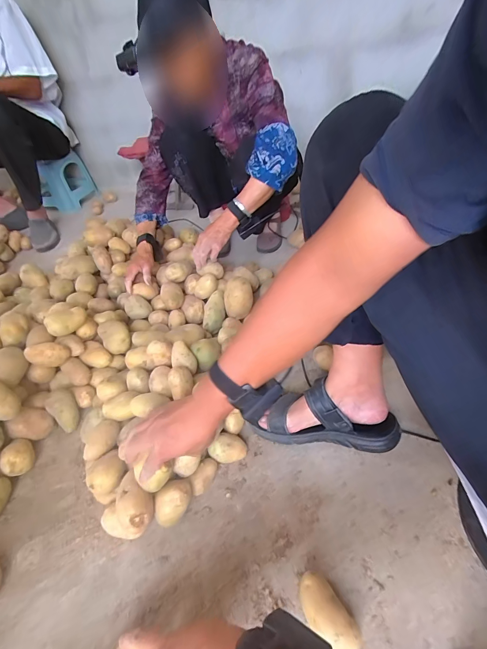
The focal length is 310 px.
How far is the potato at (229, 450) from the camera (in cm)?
57.4
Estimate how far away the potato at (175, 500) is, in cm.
49.0
